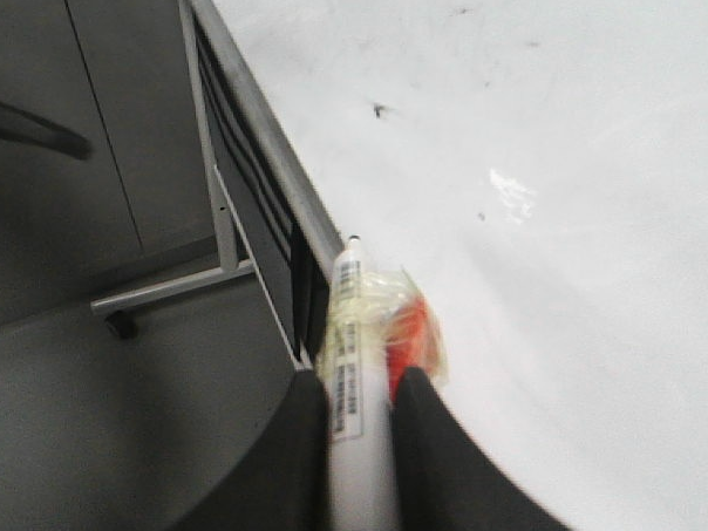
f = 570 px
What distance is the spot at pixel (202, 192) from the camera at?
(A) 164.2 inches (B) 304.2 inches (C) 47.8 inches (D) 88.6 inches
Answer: C
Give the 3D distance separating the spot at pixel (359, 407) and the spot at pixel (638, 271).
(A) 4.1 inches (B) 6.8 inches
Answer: B
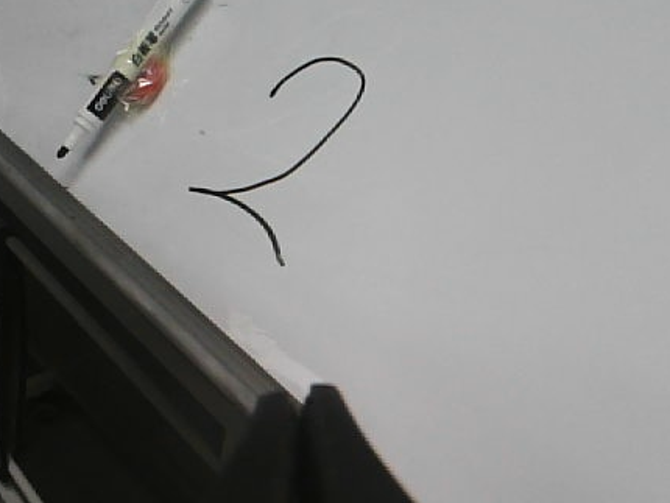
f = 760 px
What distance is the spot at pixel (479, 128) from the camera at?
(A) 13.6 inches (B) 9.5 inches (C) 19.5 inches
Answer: A
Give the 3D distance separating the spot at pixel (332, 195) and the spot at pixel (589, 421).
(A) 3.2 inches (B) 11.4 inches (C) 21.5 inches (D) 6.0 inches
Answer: D
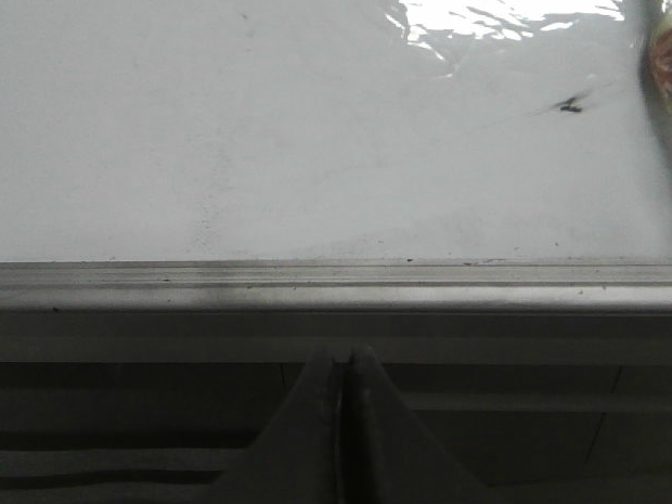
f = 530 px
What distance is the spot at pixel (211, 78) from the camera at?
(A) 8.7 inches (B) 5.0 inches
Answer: A
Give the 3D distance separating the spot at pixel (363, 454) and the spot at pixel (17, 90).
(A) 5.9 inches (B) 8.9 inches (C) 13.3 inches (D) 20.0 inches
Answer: B
